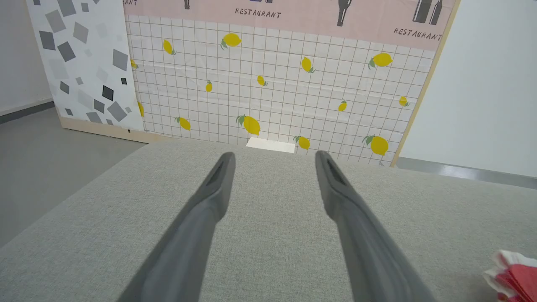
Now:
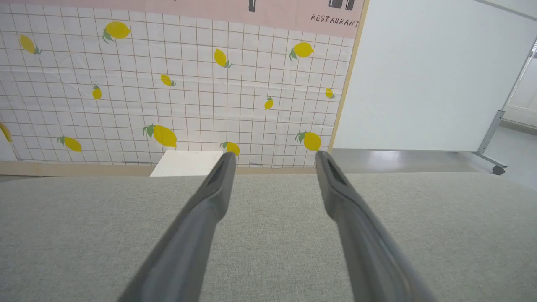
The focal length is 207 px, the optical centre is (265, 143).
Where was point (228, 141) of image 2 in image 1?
[301, 135]
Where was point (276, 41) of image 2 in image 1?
[357, 51]
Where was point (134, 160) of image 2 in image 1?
[225, 141]
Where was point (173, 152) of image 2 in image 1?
[256, 139]
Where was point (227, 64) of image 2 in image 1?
[311, 70]
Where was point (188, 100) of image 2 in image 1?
[275, 98]
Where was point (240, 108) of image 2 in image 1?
[316, 108]
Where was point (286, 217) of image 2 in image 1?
[364, 185]
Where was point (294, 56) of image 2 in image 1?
[373, 65]
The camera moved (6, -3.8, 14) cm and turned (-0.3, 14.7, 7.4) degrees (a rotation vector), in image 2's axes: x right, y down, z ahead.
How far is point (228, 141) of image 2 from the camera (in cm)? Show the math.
Same point in image 1: (301, 135)
Lens distortion: small
Without the rotation = (301, 135) rotated by (0.3, -14.7, -7.4) degrees = (246, 133)
Disparity in x = 246 - 228 = 18 px
Pixels from centre = 246 - 265 = -19 px
Depth = (focal length * move right - pixels from centre * move ahead) / disparity = (207 * 6 - (-19) * 14) / 18 = (1242 - (-266)) / 18 = 1508 / 18 = 83.8 cm
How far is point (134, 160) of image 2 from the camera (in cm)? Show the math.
Same point in image 1: (225, 141)
Lens distortion: small
Without the rotation = (225, 141) rotated by (0.3, -14.7, -7.4) degrees = (166, 149)
Disparity in x = 166 - 134 = 32 px
Pixels from centre = 166 - 265 = -99 px
Depth = (focal length * move right - pixels from centre * move ahead) / disparity = (207 * 6 - (-99) * 14) / 32 = (1242 - (-1386)) / 32 = 2628 / 32 = 82.1 cm
